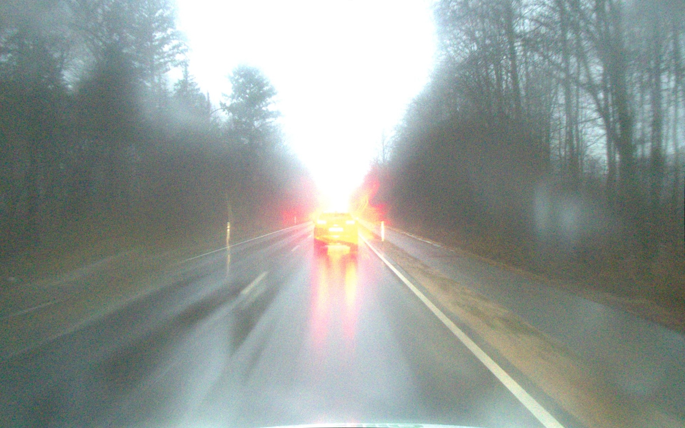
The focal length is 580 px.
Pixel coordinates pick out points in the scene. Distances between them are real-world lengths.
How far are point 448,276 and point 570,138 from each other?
16.2 meters

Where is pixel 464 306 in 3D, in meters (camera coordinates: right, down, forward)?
(1.95, 1.52, 9.63)

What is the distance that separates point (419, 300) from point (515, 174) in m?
27.1

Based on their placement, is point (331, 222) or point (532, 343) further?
point (331, 222)

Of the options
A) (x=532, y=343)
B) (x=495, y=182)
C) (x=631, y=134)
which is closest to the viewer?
(x=532, y=343)

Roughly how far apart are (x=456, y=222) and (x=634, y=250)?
2723 centimetres

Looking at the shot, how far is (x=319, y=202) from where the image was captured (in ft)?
71.0

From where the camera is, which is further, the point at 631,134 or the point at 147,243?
the point at 147,243

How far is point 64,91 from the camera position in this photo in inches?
927

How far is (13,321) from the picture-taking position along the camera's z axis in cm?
903

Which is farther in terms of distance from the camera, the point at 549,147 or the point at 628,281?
the point at 549,147

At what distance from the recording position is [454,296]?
1085 cm

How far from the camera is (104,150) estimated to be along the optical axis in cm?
2833

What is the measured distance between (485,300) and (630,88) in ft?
46.8

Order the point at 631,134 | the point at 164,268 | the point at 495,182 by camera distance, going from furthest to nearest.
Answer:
1. the point at 495,182
2. the point at 631,134
3. the point at 164,268

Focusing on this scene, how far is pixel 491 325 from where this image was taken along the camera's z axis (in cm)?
813

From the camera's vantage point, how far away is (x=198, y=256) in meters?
21.0

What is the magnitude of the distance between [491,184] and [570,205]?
36.7 ft

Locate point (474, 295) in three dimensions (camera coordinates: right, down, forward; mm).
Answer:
(2457, 1566, 11176)

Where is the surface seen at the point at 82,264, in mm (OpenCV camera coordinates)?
(-10568, 2028, 22954)

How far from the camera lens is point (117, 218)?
134 ft

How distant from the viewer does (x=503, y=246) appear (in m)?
31.5

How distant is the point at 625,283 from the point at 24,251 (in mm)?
20732
